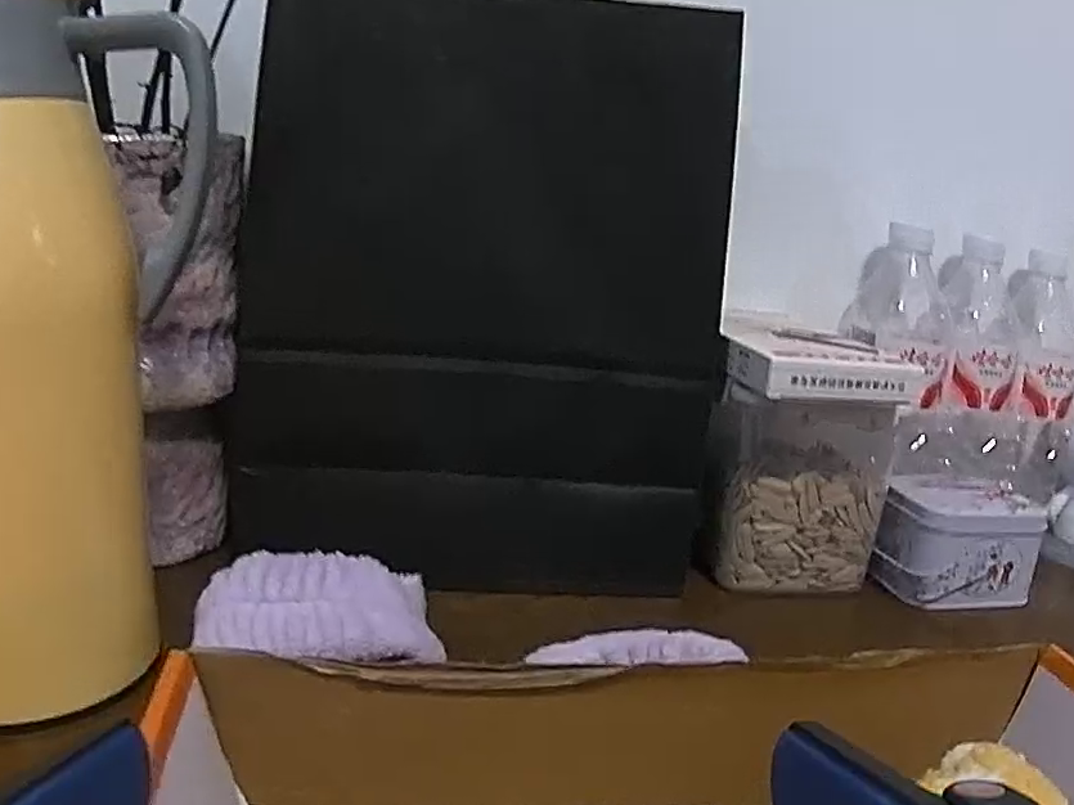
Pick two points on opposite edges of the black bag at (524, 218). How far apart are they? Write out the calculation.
Real span: about 24.8 cm
Edge pixels: (250, 199), (726, 233)
Span in pixels = sqrt((726 - 250)^2 + (233 - 199)^2) = 477 px
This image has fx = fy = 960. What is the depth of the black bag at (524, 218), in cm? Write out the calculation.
Distance from the camera = focal length * real span / span in pixels = 960 * 24.8 / 477 = 49.9 cm
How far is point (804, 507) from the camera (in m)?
0.53
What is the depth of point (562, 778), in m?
0.33
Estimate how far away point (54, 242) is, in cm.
32.9
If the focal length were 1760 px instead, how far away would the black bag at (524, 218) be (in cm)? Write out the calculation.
Distance from the camera = focal length * real span / span in pixels = 1760 * 24.8 / 477 = 91.5 cm
